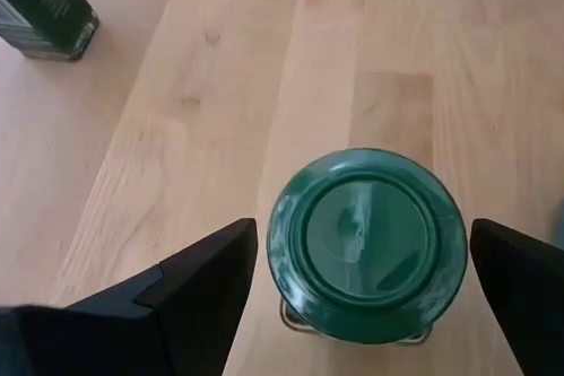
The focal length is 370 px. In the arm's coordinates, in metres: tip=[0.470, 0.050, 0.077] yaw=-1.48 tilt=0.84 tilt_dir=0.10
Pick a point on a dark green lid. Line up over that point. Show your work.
Dark green lid: at (366, 238)
Where the gripper would land: (363, 240)
Error right in the image ≈ -0.002 m
Error up in the image ≈ -0.009 m
Image right, in the arm's axes = (cos(yaw), sin(yaw)) = (cos(-1.48), sin(-1.48)) = (0.091, -0.996)
Image up, in the arm's axes = (-sin(yaw), cos(yaw)) = (0.996, 0.091)
Move = error right · image right + error up · image up = -0.002 · (0.091, -0.996) + (-0.009) · (0.996, 0.091) = (-0.009, 0.001) m
Goal = tip + move = (0.470, 0.050) + (-0.009, 0.001) = (0.461, 0.051) m
Distance to move = √((-0.009)² + 0.001²) = 0.009 m
Already lined up (within 0.02 m)? 0.009 < 0.02, so yes
